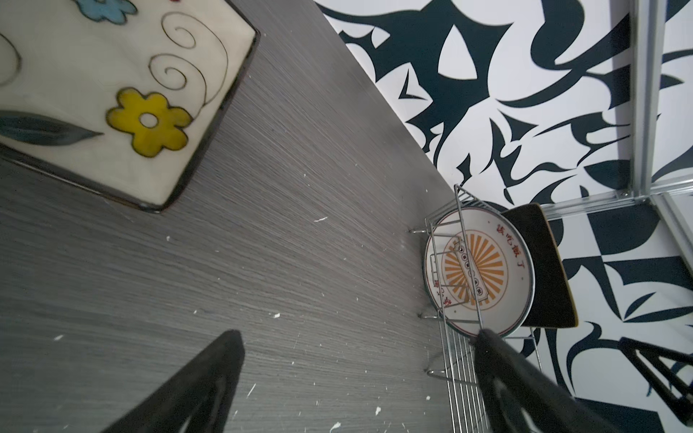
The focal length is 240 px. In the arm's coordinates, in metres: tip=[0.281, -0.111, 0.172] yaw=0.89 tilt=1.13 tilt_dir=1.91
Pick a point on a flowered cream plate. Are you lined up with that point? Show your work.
Flowered cream plate: at (119, 74)
Where the gripper would land if lowered straight down: (200, 335)
Error right in the picture ≈ -0.098 m
Error up in the picture ≈ 0.157 m
Picture right, in the arm's axes = (cos(yaw), sin(yaw)) = (cos(0.89), sin(0.89)) = (0.629, 0.777)
Picture up, in the arm's axes = (-sin(yaw), cos(yaw)) = (-0.777, 0.629)
Move = error right × picture right + error up × picture up = -0.098 × (0.629, 0.777) + 0.157 × (-0.777, 0.629) = (-0.184, 0.023) m
Target = tip + move = (0.281, -0.111) + (-0.184, 0.023) = (0.097, -0.088) m
Distance to move = √((-0.184)² + 0.023²) = 0.185 m
Lined up (within 0.02 m)? 0.185 ≥ 0.02, so no
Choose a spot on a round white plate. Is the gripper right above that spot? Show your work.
Round white plate: at (496, 245)
Where the gripper would land if lowered straight down: (200, 335)
Error right in the picture ≈ 0.343 m
Error up in the picture ≈ 0.107 m
Picture right, in the arm's axes = (cos(yaw), sin(yaw)) = (cos(0.89), sin(0.89)) = (0.629, 0.777)
Picture up, in the arm's axes = (-sin(yaw), cos(yaw)) = (-0.777, 0.629)
Move = error right × picture right + error up × picture up = 0.343 × (0.629, 0.777) + 0.107 × (-0.777, 0.629) = (0.133, 0.334) m
Target = tip + move = (0.281, -0.111) + (0.133, 0.334) = (0.414, 0.223) m
Distance to move = √(0.133² + 0.334²) = 0.360 m
Lined up (within 0.02 m)? 0.360 ≥ 0.02, so no
